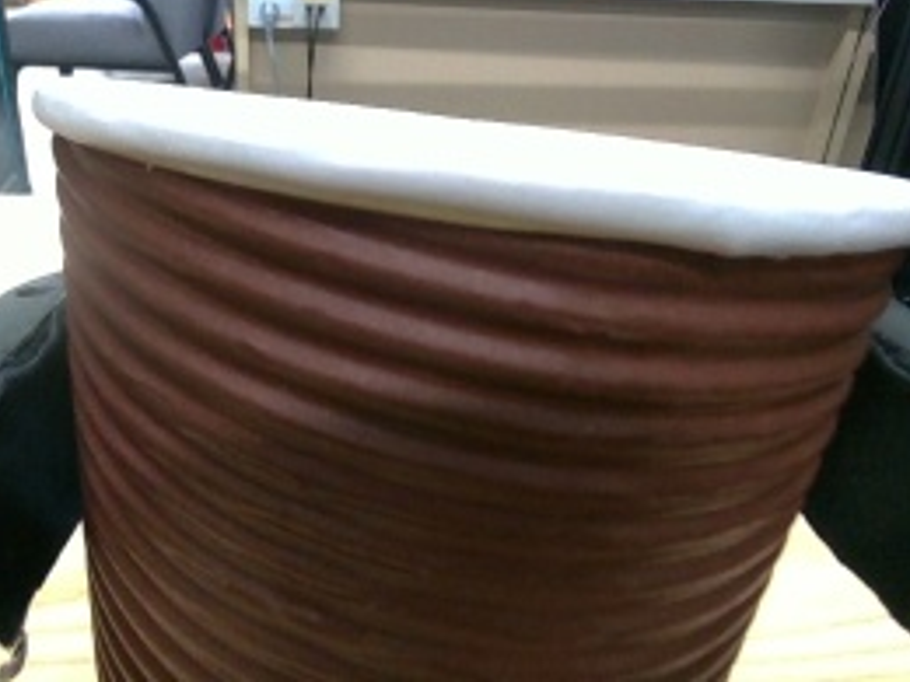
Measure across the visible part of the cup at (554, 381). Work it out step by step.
Real span ≈ 6.5 cm
Endpoints: (75, 381), (848, 381)
Span in pixels = 848 - 75 = 773 px
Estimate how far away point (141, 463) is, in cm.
6.2
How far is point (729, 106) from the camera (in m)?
1.552
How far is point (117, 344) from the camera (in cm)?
6.1
